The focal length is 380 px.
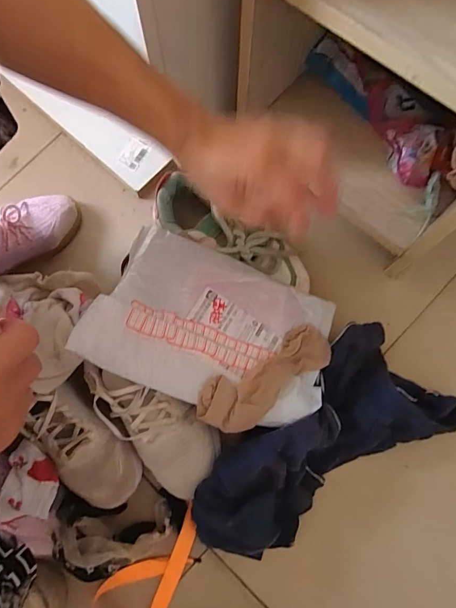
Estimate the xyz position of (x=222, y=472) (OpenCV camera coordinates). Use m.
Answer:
(-0.010, 0.194, 0.417)

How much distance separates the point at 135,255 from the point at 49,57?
0.674 ft

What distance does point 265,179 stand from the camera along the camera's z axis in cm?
30.5

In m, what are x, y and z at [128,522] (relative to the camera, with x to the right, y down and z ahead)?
(-0.132, 0.287, 0.459)

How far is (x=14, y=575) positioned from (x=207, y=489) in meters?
0.20

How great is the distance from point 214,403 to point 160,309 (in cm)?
12.2

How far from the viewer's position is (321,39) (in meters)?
0.55

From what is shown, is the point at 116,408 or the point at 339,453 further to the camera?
the point at 339,453

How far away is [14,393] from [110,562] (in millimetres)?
323

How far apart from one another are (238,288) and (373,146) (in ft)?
0.87

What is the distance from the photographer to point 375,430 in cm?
47.2

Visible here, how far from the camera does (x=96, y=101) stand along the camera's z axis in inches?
11.87

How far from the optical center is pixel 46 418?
0.42 meters

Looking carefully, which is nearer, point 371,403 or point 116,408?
point 116,408

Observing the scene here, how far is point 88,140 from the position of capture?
680 mm

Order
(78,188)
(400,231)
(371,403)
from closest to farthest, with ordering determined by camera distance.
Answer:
(371,403), (400,231), (78,188)

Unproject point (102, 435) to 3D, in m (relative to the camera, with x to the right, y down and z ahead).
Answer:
(-0.156, 0.164, 0.438)

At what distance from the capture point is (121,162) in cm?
59.5

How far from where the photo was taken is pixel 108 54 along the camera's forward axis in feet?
0.89

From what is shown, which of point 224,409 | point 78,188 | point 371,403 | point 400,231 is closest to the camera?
point 224,409

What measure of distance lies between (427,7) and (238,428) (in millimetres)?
410

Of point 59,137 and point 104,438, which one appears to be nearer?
point 104,438

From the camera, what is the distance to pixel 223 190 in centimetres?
31.0
